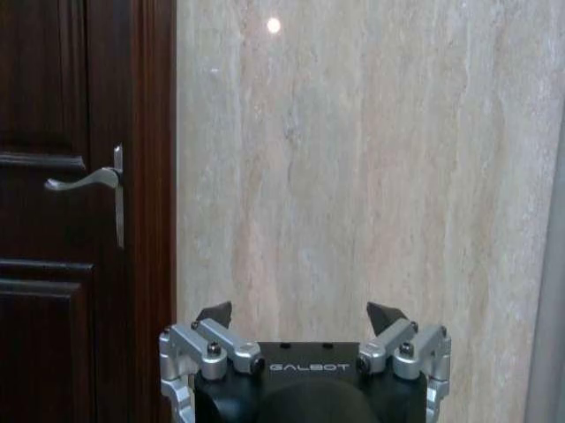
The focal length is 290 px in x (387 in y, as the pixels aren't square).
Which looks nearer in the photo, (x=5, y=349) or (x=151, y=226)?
(x=151, y=226)

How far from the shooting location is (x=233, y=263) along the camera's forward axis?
385 mm

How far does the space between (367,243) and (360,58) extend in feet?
0.588

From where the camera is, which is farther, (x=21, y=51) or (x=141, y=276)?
(x=21, y=51)

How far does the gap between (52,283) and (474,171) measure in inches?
26.77

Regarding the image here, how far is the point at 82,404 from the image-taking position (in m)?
0.516

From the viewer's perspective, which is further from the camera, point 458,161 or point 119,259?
point 119,259

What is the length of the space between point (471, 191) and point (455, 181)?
0.025 meters

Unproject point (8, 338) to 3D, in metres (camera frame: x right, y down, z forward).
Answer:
(-0.495, 0.163, 0.507)

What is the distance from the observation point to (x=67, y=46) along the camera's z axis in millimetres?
455

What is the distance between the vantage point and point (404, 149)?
367 mm

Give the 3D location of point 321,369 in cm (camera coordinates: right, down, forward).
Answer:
(1.6, 5.0, 12.5)

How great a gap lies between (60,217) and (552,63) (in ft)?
2.442

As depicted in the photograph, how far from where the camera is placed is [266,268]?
1.263 ft

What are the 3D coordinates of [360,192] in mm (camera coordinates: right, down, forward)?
(100, -25, 373)

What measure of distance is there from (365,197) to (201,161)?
21.8cm

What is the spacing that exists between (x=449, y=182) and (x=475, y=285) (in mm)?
112

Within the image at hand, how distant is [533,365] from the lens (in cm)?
38.4

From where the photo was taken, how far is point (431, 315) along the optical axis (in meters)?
0.387

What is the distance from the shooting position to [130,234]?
369 millimetres

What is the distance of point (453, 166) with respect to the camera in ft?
1.208
